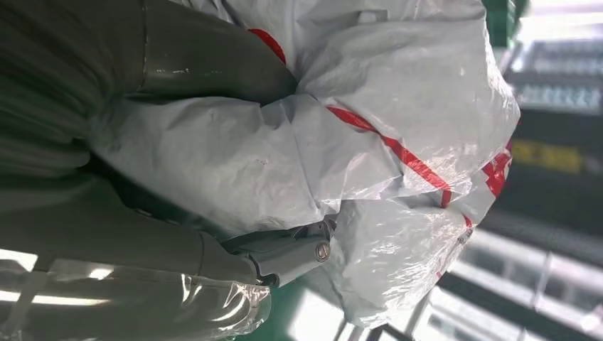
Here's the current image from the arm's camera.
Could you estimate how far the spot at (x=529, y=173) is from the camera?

Somewhere near 0.30 m.

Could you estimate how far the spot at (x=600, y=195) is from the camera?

Somewhere near 0.27 m.

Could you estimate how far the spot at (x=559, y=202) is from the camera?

Somewhere near 0.28 m.

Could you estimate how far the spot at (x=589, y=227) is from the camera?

Somewhere near 0.26 m.

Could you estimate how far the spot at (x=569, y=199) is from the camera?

Somewhere near 0.28 m.

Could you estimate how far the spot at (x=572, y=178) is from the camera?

Somewhere near 0.28 m.

